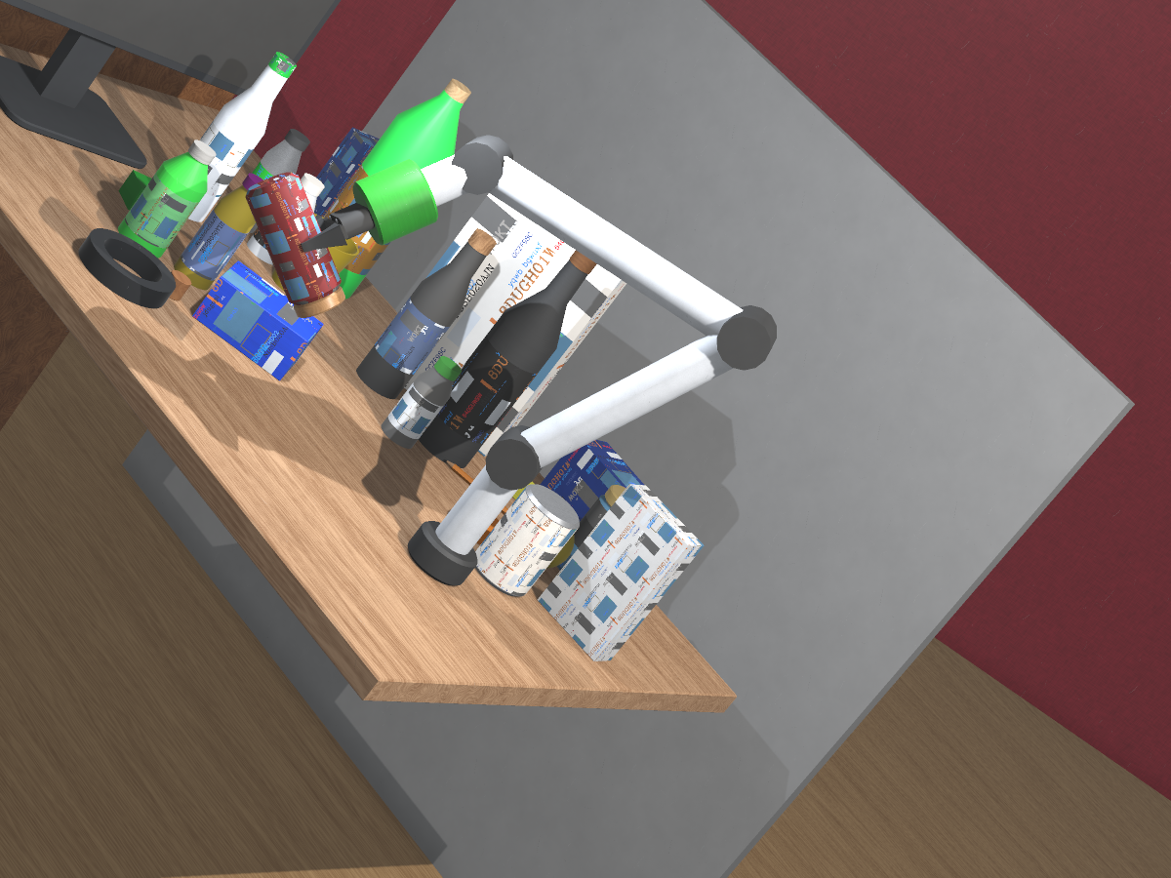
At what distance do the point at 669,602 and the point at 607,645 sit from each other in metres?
0.648

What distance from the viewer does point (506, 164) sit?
114.09 inches

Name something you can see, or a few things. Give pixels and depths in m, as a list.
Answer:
- bottle (218,237): 3.132 m

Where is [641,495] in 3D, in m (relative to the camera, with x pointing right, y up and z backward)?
(0.062, -0.062, -2.986)

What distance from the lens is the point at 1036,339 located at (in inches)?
133.10

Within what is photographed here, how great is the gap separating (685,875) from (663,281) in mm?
1063

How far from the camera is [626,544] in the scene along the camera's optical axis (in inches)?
117.71

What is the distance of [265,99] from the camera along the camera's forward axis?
328.5 centimetres

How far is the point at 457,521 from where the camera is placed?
290.0 centimetres

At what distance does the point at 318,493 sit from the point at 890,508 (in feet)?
2.915

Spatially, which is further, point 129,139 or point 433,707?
point 433,707

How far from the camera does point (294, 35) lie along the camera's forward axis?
345.5 cm

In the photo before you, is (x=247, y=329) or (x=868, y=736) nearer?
(x=247, y=329)

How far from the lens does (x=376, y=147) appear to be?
3392mm

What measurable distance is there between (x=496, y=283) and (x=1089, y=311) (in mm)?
2895

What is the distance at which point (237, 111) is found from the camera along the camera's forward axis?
3282 mm

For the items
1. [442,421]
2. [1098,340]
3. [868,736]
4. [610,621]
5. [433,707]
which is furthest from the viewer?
[1098,340]

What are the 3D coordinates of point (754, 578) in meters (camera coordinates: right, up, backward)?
(0.224, -0.184, -3.570)
